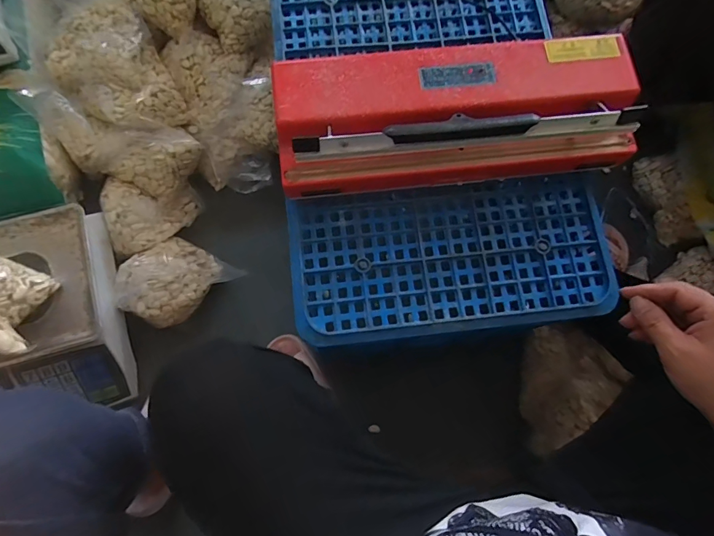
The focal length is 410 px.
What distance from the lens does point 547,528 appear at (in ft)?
0.871

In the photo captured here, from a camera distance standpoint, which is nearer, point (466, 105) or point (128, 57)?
point (466, 105)

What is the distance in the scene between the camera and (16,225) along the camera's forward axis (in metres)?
0.701

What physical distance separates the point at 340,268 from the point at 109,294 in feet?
1.496

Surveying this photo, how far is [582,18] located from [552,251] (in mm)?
598

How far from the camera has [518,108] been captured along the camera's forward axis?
482 mm

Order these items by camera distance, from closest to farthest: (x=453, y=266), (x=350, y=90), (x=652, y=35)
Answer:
(x=350, y=90)
(x=453, y=266)
(x=652, y=35)

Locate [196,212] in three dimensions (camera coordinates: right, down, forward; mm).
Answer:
(-328, -112, 843)

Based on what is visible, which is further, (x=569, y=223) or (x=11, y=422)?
(x=569, y=223)

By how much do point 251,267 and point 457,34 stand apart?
1.810 feet

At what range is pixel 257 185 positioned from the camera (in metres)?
0.813

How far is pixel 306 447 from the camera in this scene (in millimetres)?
361

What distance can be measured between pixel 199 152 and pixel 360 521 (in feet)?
2.239

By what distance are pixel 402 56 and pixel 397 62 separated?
1.0 centimetres

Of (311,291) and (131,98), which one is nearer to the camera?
(311,291)

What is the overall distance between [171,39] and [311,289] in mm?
629

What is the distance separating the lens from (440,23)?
599 millimetres

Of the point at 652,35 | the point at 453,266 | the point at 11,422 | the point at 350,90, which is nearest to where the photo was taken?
the point at 11,422

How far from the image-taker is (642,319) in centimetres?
36.4

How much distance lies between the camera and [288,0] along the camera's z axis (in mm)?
605

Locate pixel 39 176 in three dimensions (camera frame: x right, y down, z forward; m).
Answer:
(-0.557, -0.161, 0.724)

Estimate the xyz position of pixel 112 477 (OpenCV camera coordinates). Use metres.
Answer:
(-0.227, 0.195, 0.384)

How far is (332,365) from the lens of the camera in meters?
0.767
